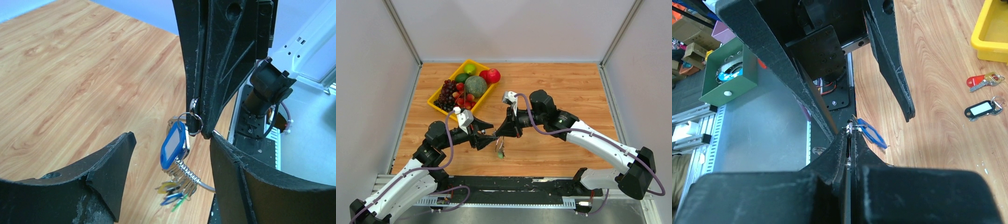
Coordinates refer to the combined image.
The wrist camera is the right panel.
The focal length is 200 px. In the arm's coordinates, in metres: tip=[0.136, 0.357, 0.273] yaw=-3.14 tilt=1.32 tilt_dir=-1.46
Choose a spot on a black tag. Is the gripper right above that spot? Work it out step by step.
Black tag: pixel (981, 110)
Spot straight below the gripper: (901, 174)
Offset right in the picture ≈ 0.148 m
Offset up in the picture ≈ 0.099 m
Picture right, in the arm's axes = (cos(yaw), sin(yaw)) = (cos(-3.14), sin(-3.14)) = (-1.000, -0.002)
Picture up, in the arm's axes = (-sin(yaw), cos(yaw)) = (0.002, -1.000)
Move = offset right * picture right + offset up * picture up = 0.148 * (-1.000, -0.002) + 0.099 * (0.002, -1.000) = (-0.148, -0.099) m
Target = tip + move = (0.136, 0.357) + (-0.148, -0.099) = (-0.012, 0.258) m
Length of the move = sqrt((-0.148)^2 + (-0.099)^2) = 0.178 m
Lined up (within 0.02 m)? 0.178 >= 0.02, so no
